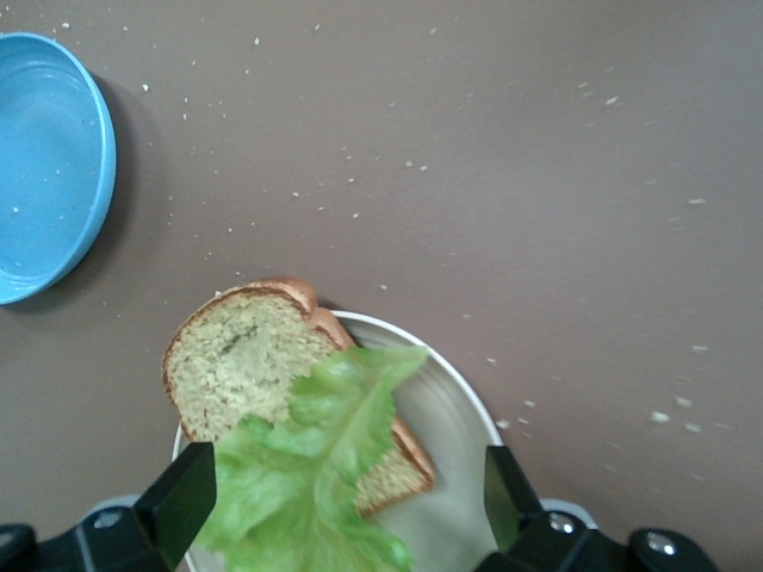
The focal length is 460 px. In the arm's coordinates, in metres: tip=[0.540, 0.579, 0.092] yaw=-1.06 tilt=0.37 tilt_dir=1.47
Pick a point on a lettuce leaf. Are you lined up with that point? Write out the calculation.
Lettuce leaf: pixel (284, 515)
Going straight down, the gripper lands at: (383, 435)
Error right in the picture ≈ -0.035 m
Error up in the picture ≈ -0.028 m
Picture right, in the arm's axes = (cos(yaw), sin(yaw)) = (cos(-1.06), sin(-1.06)) = (0.489, -0.872)
Picture up, in the arm's axes = (-sin(yaw), cos(yaw)) = (0.872, 0.489)
Move = error right × picture right + error up × picture up = -0.035 × (0.489, -0.872) + (-0.028) × (0.872, 0.489) = (-0.042, 0.017) m
New position = tip + move = (0.540, 0.579) + (-0.042, 0.017) = (0.498, 0.596) m
Distance to move = √((-0.042)² + 0.017²) = 0.045 m
Lined up (within 0.02 m)? 0.045 ≥ 0.02, so no
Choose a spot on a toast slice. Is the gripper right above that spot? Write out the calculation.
Toast slice: pixel (234, 356)
Going straight down, the gripper lands at: (383, 435)
Error right in the picture ≈ -0.092 m
Error up in the picture ≈ 0.032 m
Picture right, in the arm's axes = (cos(yaw), sin(yaw)) = (cos(-1.06), sin(-1.06)) = (0.489, -0.872)
Picture up, in the arm's axes = (-sin(yaw), cos(yaw)) = (0.872, 0.489)
Move = error right × picture right + error up × picture up = -0.092 × (0.489, -0.872) + 0.032 × (0.872, 0.489) = (-0.017, 0.096) m
New position = tip + move = (0.540, 0.579) + (-0.017, 0.096) = (0.523, 0.675) m
Distance to move = √((-0.017)² + 0.096²) = 0.097 m
Lined up (within 0.02 m)? 0.097 ≥ 0.02, so no
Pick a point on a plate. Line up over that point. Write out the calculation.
Plate: pixel (56, 130)
Going straight down, the gripper lands at: (383, 435)
Error right in the picture ≈ -0.273 m
Error up in the picture ≈ 0.198 m
Picture right, in the arm's axes = (cos(yaw), sin(yaw)) = (cos(-1.06), sin(-1.06)) = (0.489, -0.872)
Picture up, in the arm's axes = (-sin(yaw), cos(yaw)) = (0.872, 0.489)
Move = error right × picture right + error up × picture up = -0.273 × (0.489, -0.872) + 0.198 × (0.872, 0.489) = (0.039, 0.335) m
New position = tip + move = (0.540, 0.579) + (0.039, 0.335) = (0.579, 0.914) m
Distance to move = √(0.039² + 0.335²) = 0.337 m
Lined up already (within 0.02 m)? 0.337 ≥ 0.02, so no
